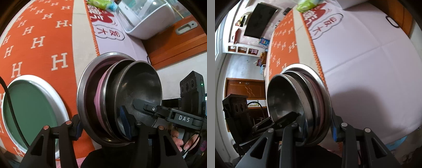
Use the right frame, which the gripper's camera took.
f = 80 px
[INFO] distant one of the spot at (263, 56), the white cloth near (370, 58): the spot at (263, 56)
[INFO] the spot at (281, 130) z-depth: 7.0cm
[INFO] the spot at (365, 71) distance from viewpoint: 14.9cm
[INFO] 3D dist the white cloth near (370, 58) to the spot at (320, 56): 14.2cm
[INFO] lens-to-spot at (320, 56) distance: 22.6cm
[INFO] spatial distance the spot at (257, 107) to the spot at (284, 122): 348.0cm
